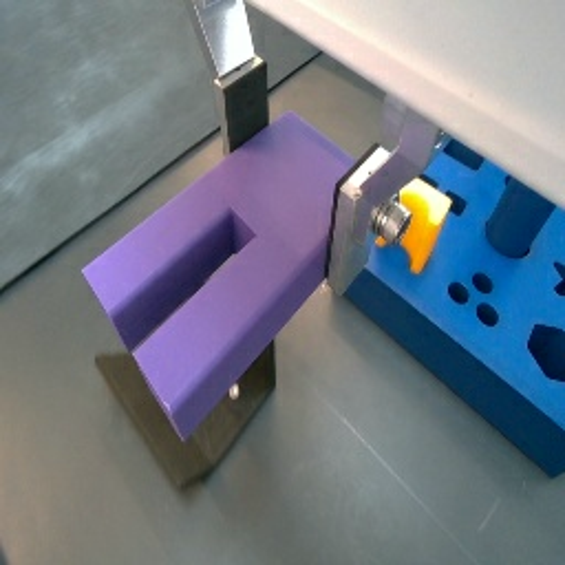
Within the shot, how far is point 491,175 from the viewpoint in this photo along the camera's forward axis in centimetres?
38.3

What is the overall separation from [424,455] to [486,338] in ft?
0.300

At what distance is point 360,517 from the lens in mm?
273

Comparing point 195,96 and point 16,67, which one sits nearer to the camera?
point 16,67

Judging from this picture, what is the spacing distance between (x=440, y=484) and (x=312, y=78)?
0.480 meters

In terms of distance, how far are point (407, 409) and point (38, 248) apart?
41.1cm

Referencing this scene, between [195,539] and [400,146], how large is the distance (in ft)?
0.872

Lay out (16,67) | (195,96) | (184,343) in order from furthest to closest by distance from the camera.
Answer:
(195,96) → (16,67) → (184,343)

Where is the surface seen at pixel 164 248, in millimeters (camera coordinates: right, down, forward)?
(-42, -10, 129)

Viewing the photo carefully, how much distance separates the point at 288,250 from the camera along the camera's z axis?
5.04 inches

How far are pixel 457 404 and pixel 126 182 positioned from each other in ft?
1.366

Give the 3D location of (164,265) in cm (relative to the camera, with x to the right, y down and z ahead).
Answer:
(-4.1, -0.5, 12.7)

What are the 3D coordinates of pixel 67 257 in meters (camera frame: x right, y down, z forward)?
(-0.242, -0.022, 0.396)

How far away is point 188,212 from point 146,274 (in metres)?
0.026

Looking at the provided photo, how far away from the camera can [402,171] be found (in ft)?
0.332

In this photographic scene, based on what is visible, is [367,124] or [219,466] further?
[367,124]

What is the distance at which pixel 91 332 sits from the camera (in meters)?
0.351

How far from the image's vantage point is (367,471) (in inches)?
11.38

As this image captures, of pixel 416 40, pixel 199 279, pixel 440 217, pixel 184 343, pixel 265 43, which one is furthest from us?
pixel 265 43

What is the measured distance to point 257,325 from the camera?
120 millimetres

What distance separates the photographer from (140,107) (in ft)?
1.458

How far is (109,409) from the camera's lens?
0.315 m

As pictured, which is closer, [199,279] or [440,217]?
[199,279]
